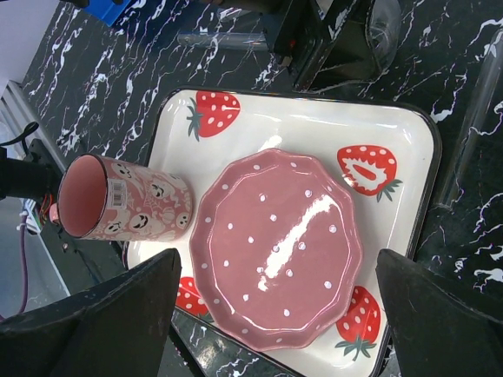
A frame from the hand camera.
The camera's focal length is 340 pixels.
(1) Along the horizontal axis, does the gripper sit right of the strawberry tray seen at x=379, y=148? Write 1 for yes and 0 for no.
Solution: 0
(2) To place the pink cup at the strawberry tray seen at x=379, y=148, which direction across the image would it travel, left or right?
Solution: right
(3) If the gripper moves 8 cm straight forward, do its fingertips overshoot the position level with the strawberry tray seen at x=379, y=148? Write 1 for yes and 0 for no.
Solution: 0
